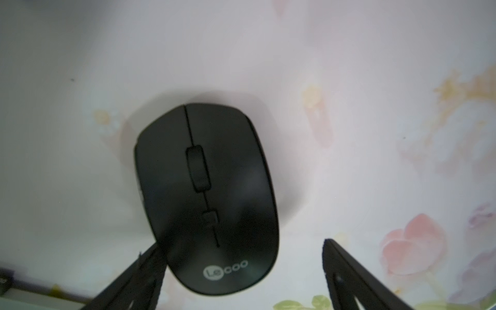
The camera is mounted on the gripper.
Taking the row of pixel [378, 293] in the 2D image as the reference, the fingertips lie above it.
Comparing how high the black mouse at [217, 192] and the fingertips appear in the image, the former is higher.
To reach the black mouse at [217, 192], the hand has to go left.
